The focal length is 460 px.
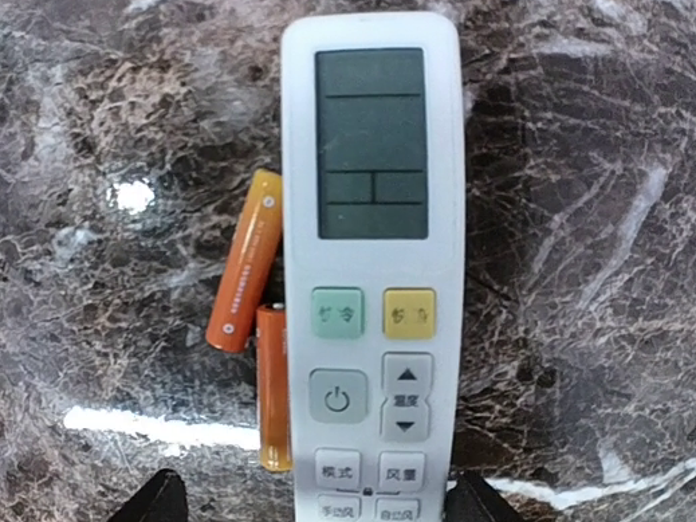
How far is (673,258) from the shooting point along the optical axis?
0.324ft

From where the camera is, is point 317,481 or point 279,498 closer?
point 317,481

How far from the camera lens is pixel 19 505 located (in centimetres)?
13.7

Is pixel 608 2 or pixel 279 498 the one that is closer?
pixel 608 2

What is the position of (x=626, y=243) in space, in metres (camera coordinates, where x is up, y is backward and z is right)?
(0.004, -0.100, 0.069)

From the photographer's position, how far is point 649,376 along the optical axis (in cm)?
10.3

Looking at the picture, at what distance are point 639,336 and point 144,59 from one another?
0.489 feet

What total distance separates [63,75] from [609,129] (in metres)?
0.149

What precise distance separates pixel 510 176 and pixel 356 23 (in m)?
0.049

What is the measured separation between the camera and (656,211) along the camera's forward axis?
98 mm

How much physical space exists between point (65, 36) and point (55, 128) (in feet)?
0.094

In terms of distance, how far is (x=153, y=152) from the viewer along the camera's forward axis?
0.110 m

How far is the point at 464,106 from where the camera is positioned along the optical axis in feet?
0.329

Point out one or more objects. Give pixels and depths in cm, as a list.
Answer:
- batteries (244, 262): 10.3 cm
- table (625, 141): 9.7 cm
- remote (369, 277): 8.9 cm

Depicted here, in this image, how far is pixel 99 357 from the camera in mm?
120

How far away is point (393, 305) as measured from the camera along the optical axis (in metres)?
0.089

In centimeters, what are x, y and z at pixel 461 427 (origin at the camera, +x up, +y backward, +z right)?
(-4.3, -11.1, 3.0)
